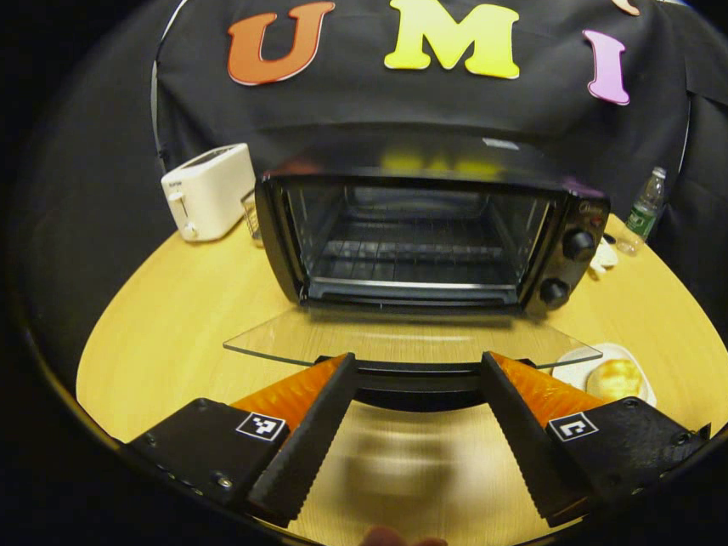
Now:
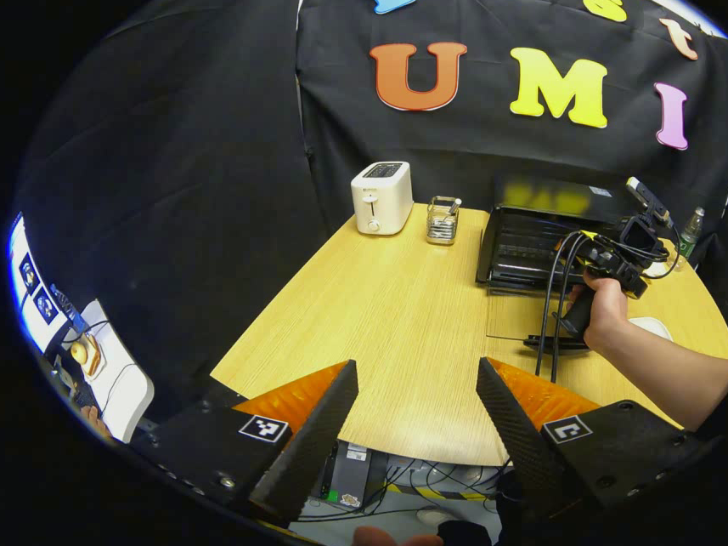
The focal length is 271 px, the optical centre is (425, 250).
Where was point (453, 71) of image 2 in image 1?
[314, 31]
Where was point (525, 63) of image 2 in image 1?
[408, 11]
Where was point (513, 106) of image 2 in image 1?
[388, 60]
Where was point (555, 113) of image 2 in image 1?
[447, 63]
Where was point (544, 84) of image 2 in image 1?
[431, 32]
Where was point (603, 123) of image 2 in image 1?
[514, 73]
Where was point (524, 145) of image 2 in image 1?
[406, 107]
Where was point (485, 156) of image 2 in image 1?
[349, 126]
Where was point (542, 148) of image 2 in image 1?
[430, 108]
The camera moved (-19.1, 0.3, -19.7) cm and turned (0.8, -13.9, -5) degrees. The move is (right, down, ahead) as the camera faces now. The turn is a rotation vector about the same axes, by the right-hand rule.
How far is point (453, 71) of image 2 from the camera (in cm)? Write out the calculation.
In image 1: (314, 31)
Lens distortion: too large to triangulate
Depth ≈ 64.2 cm
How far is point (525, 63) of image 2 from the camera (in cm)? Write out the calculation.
In image 1: (408, 11)
Lens distortion: too large to triangulate
Depth ≈ 58.8 cm
